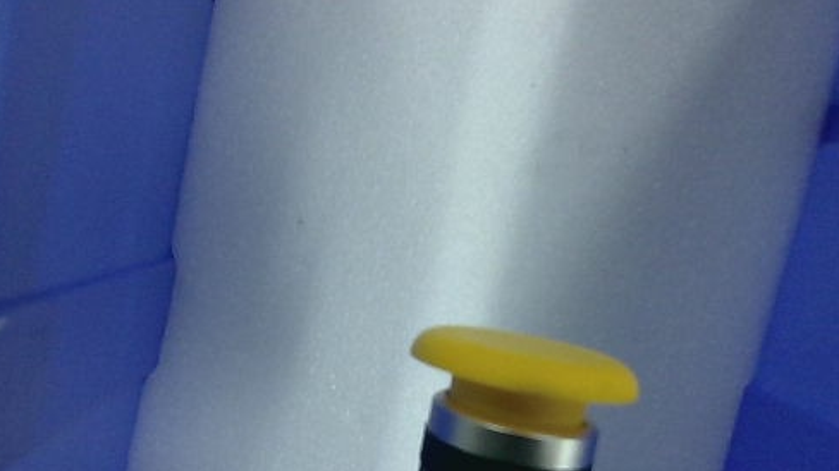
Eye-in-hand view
The z-distance from the camera to the yellow cap is thirteen centimetres.
Based on the photo, the length of the yellow cap is estimated at four centimetres.
